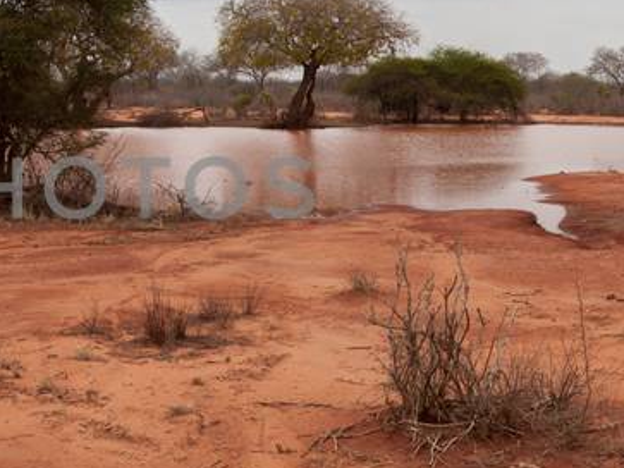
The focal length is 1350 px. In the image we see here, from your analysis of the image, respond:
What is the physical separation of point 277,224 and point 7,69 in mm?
3678

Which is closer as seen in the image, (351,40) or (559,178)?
(559,178)

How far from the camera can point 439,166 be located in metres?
29.0

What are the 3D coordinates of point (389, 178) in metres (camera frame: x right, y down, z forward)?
(1.24, -1.00, 25.34)

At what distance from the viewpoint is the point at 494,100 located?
55708 millimetres

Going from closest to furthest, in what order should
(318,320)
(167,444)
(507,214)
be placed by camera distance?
(167,444) → (318,320) → (507,214)

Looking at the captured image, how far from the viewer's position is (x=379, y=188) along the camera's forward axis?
22633mm

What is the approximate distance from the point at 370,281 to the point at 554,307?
1215 mm

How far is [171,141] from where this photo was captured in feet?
131

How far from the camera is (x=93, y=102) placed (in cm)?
1759

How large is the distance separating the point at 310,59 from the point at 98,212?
36459mm

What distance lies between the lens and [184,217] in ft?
52.5

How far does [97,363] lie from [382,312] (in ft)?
7.78

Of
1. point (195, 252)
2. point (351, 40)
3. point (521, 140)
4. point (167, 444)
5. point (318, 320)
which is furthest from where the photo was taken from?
point (351, 40)

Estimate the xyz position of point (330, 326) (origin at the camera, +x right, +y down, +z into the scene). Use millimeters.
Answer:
(76, 525, 8124)

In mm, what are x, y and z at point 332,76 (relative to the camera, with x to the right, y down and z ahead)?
(933, -9020, 80738)

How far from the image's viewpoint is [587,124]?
5748 cm

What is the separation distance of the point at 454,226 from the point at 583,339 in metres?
7.36

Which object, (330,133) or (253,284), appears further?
(330,133)

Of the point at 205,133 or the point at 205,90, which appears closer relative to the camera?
the point at 205,133

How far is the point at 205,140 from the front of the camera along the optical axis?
4140 cm

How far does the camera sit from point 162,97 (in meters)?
77.9

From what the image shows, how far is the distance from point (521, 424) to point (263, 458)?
1.02 meters
